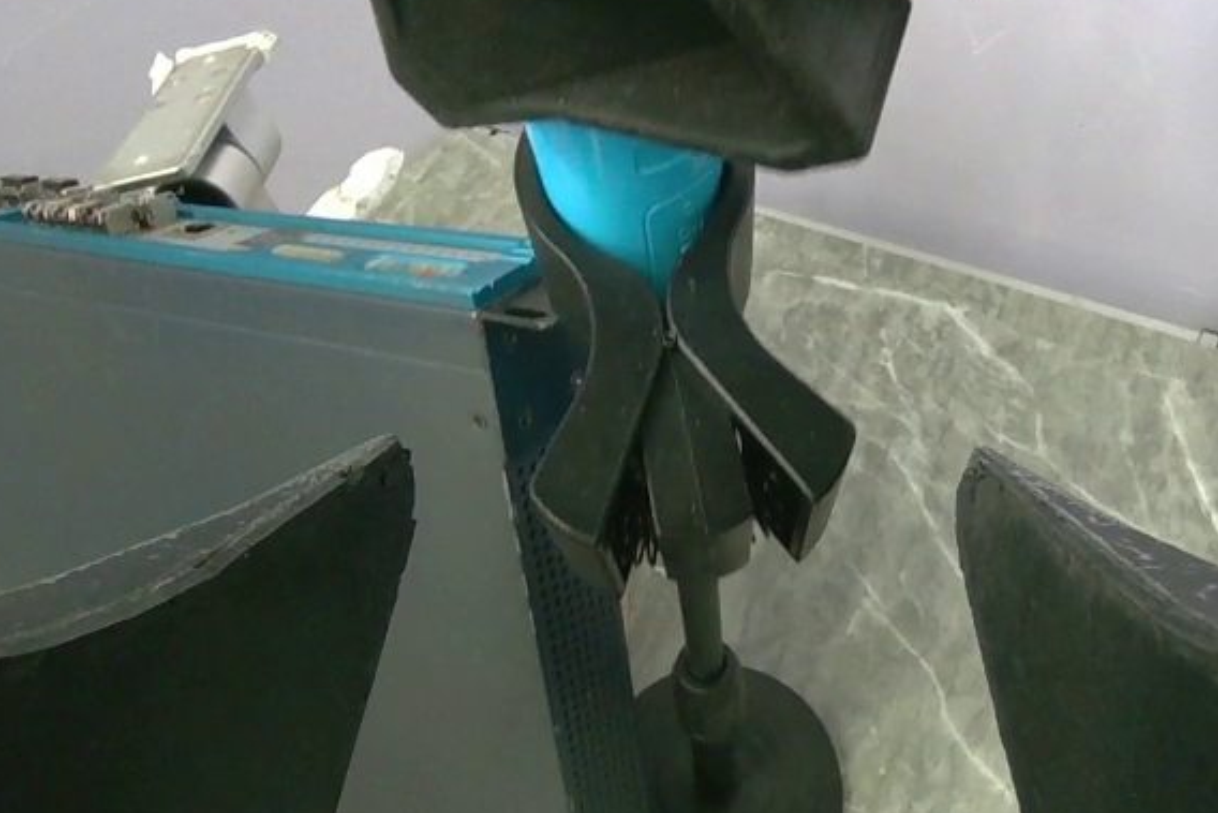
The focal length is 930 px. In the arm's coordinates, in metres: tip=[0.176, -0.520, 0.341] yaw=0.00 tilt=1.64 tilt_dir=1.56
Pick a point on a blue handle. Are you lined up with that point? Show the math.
Blue handle: pixel (627, 185)
Where the gripper would land if it went straight down: (684, 459)
Offset right in the image ~ -0.005 m
Offset up in the image ~ 0.037 m
Image right, in the arm's axes = (cos(yaw), sin(yaw)) = (cos(0.00), sin(0.00)) = (1.000, 0.000)
Image up, in the arm's axes = (-sin(yaw), cos(yaw)) = (0.000, 1.000)
Move = offset right * image right + offset up * image up = -0.005 * (1.000, 0.000) + 0.037 * (0.000, 1.000) = (-0.005, 0.037) m
New position = tip + move = (0.176, -0.520) + (-0.005, 0.037) = (0.171, -0.483) m
Distance to move = sqrt((-0.005)**2 + 0.037**2) = 0.037 m
Lined up (within 0.02 m)? 0.037 >= 0.02, so no
